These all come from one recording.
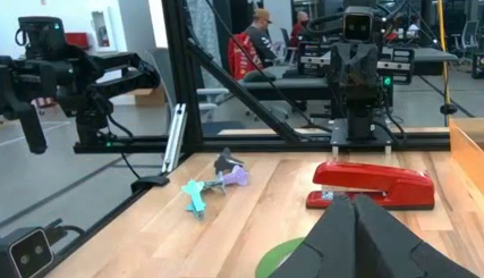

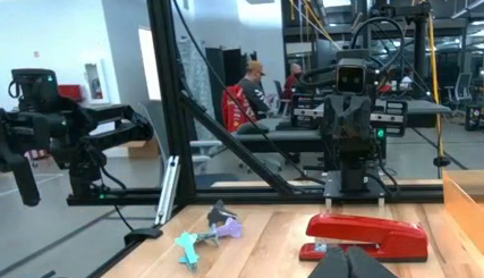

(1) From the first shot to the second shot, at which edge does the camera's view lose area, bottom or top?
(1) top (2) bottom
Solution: 2
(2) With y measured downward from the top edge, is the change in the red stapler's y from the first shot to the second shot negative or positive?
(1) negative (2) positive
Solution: 2
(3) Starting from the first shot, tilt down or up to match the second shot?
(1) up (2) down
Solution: 1
